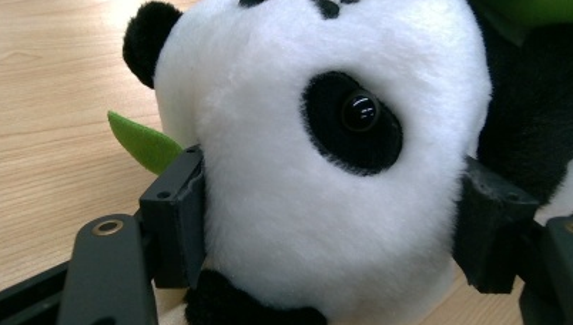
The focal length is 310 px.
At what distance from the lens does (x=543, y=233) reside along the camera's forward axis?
0.06 metres

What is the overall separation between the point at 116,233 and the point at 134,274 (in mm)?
16

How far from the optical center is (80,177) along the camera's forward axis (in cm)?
14.6

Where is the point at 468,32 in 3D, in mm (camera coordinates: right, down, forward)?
(49, -35, 82)

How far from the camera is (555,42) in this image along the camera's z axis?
0.09 metres

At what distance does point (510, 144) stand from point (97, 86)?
0.21 metres

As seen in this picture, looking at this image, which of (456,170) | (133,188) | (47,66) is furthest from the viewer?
(47,66)

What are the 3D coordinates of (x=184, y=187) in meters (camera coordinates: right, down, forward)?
(-0.024, 0.006, 0.073)

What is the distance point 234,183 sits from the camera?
83 mm

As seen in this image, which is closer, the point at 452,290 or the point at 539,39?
the point at 539,39

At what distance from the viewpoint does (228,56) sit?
3.17 inches

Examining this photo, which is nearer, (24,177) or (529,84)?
(529,84)

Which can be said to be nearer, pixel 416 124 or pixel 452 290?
pixel 416 124

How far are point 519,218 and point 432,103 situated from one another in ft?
0.11

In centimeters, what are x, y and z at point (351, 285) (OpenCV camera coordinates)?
(1.6, 3.1, 7.7)

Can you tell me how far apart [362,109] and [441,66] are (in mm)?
23

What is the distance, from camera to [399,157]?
78 mm

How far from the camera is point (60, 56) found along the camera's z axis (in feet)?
0.63

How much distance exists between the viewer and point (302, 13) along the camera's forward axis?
0.246ft

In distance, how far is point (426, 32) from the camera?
7.7 centimetres

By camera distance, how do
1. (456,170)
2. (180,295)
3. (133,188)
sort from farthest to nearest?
(133,188) > (180,295) > (456,170)

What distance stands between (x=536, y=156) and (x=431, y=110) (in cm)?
3.9

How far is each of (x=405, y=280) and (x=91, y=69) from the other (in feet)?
0.69
